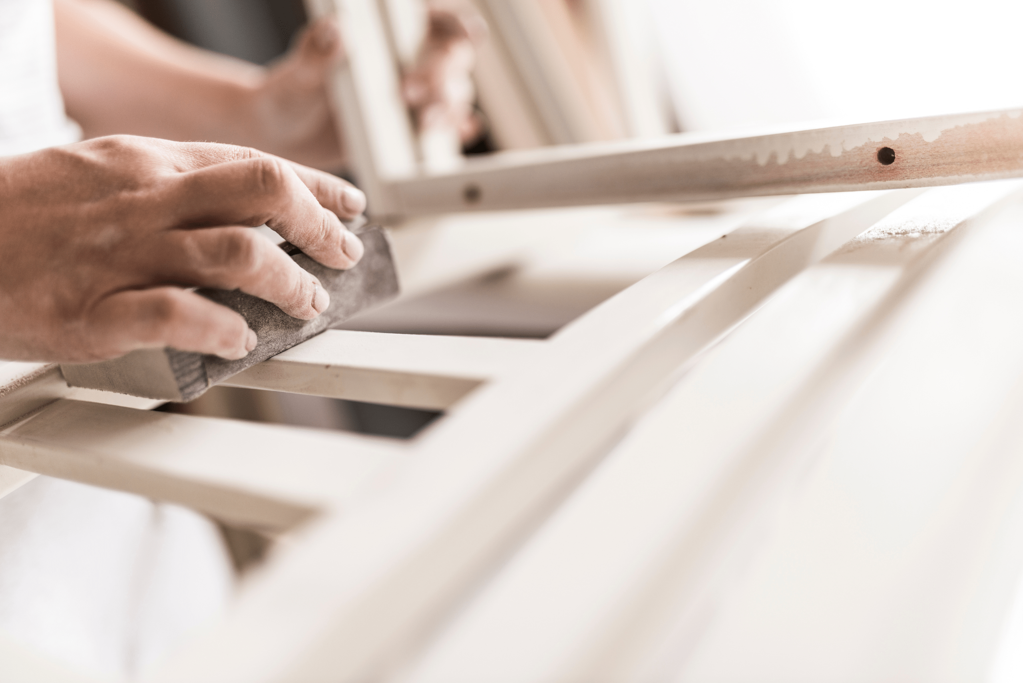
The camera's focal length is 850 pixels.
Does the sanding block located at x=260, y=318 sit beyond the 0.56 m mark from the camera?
No

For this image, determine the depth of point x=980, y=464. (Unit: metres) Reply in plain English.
0.219 m or so.

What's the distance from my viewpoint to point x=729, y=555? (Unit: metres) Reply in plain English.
Roughly 0.191 m.

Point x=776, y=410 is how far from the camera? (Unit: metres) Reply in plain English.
The depth is 0.214 m.

